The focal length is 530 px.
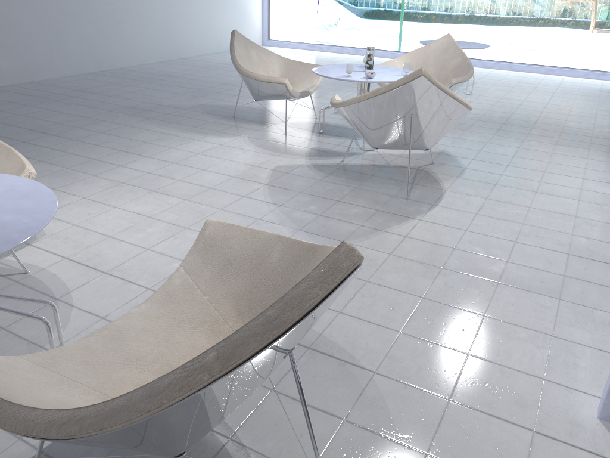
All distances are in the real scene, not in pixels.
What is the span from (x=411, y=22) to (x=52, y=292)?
959 centimetres

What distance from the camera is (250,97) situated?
5.70 metres

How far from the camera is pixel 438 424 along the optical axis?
5.13 feet

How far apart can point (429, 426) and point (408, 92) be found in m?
1.96

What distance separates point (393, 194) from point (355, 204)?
0.30 metres

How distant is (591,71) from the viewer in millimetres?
7646

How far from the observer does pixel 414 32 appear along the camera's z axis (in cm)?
1021

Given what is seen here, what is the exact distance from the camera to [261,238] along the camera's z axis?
1.60m

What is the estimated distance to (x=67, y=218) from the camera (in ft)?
9.10

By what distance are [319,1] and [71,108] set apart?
735 centimetres

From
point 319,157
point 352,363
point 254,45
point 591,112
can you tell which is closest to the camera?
point 352,363

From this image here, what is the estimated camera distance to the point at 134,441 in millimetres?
965

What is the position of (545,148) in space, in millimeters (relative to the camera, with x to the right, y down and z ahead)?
(1952, -655, 4289)

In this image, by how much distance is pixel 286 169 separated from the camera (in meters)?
3.59

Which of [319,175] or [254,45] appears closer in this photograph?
[319,175]

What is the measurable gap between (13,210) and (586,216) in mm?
2876

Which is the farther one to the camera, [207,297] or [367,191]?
[367,191]

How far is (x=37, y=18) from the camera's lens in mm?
5995

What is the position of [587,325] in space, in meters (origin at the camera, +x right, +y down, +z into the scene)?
(1.09, 0.37, 2.05)

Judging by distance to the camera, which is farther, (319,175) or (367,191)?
(319,175)

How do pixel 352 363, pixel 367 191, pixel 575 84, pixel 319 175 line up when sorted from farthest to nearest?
pixel 575 84 → pixel 319 175 → pixel 367 191 → pixel 352 363

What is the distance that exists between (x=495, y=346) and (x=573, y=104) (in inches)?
198

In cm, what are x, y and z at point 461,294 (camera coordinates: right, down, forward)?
(66, 28, 222)
